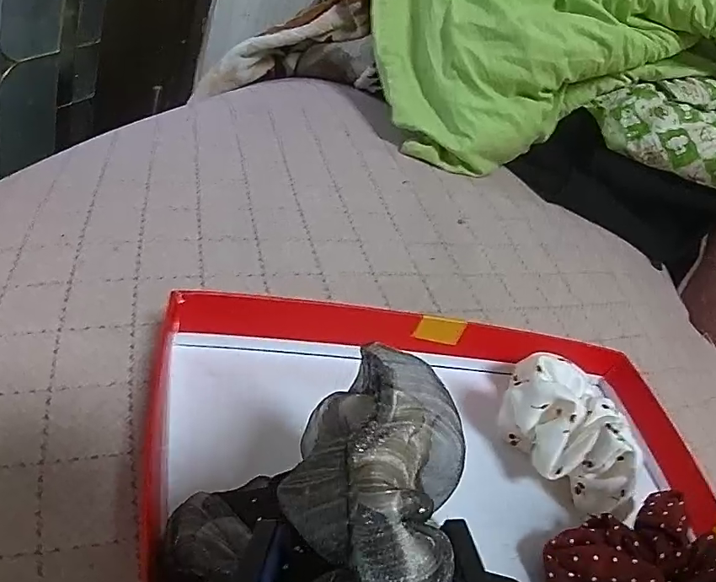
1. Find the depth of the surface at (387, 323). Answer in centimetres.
Around 23.9cm.
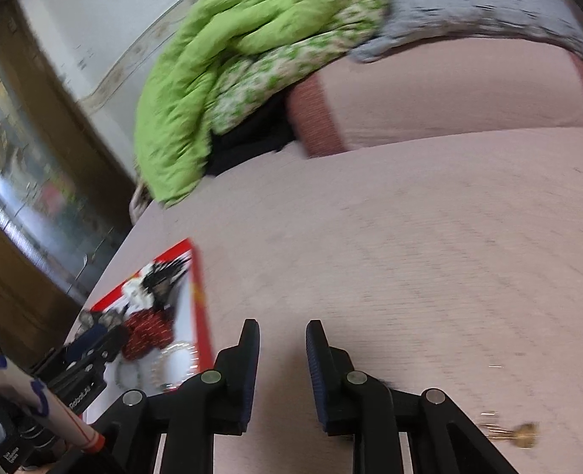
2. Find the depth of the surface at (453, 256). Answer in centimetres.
Around 22.4cm.
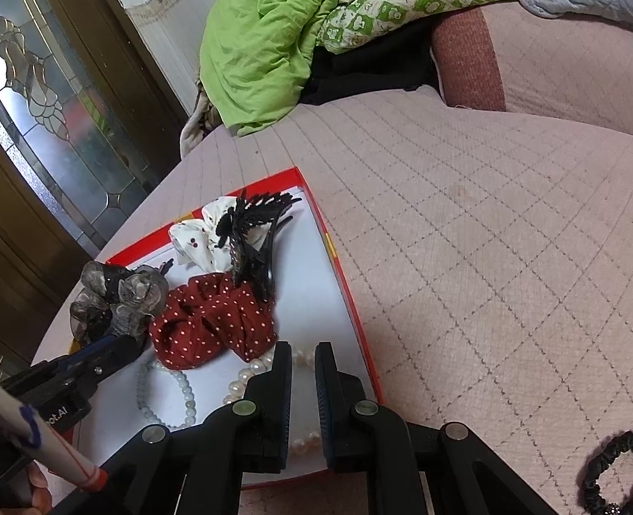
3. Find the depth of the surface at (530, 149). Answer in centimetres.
Around 24.6cm.
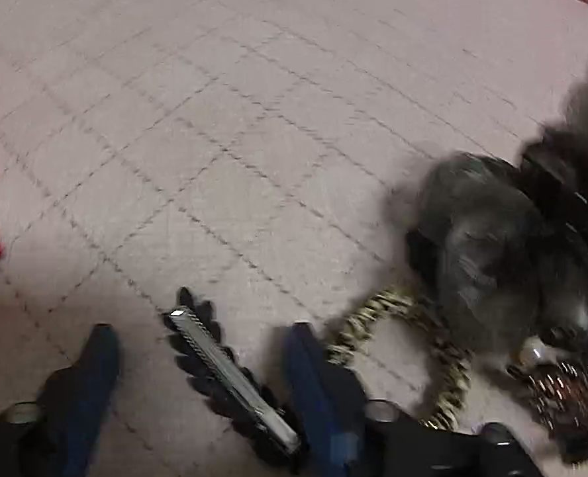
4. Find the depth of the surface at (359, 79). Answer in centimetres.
Around 21.5cm.
